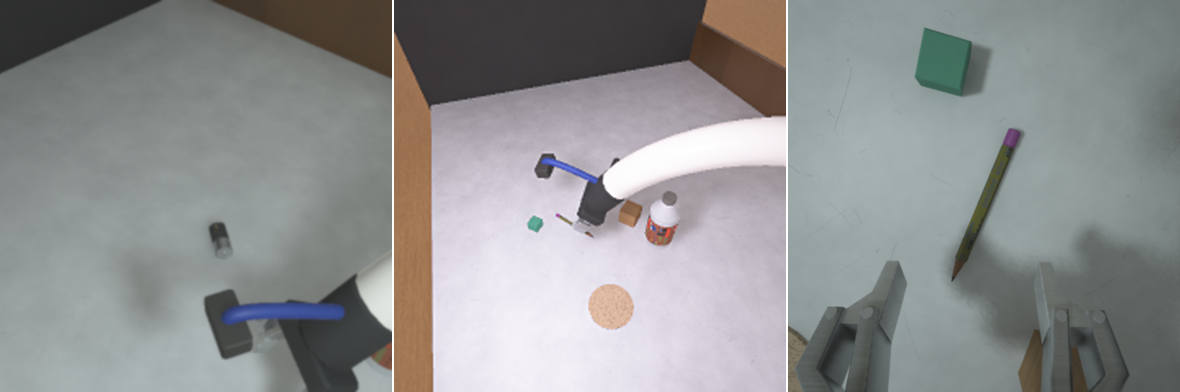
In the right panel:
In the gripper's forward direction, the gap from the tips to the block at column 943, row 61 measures 3.8 inches.
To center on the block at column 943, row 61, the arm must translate left.
